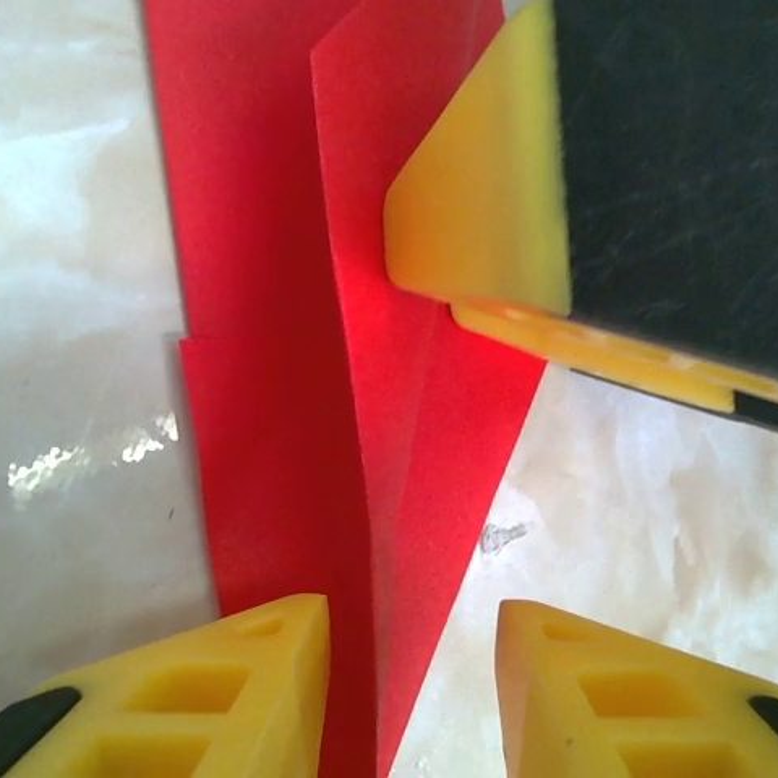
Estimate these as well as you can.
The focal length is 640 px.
I need to point straight at the red paper seen at (359, 420). How much left/right, how much up/down? Round it. Spell it out. left by one centimetre / up by two centimetres
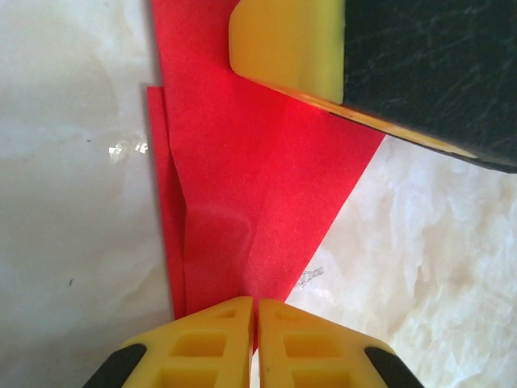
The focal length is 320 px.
I need to point straight at the red paper seen at (270, 166). How much left/right, how much up/down? Round it. Spell it out. right by zero centimetres / up by four centimetres
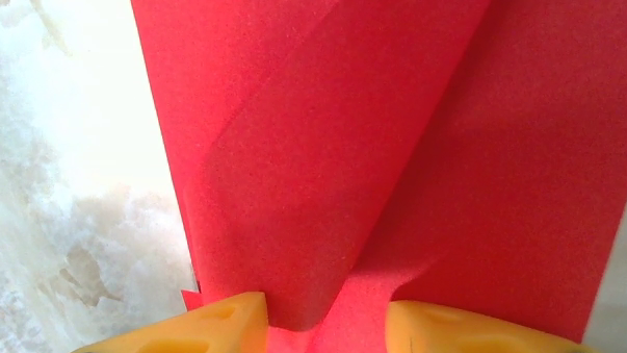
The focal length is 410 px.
I need to point straight at the red paper seen at (306, 45). How much left/right, how much up/down? Round it. Spell it out. left by one centimetre / up by six centimetres
